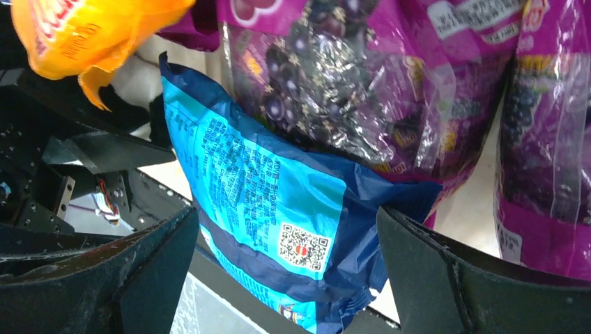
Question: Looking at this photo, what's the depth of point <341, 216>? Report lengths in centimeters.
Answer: 14.0 cm.

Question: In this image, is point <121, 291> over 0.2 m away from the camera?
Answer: No.

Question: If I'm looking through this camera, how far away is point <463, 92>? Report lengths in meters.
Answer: 0.108 m.

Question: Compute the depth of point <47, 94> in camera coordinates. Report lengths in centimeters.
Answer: 21.8 cm.

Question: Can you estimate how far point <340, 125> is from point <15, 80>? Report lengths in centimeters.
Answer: 22.3 cm.

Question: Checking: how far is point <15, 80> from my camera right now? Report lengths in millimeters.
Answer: 200 mm.

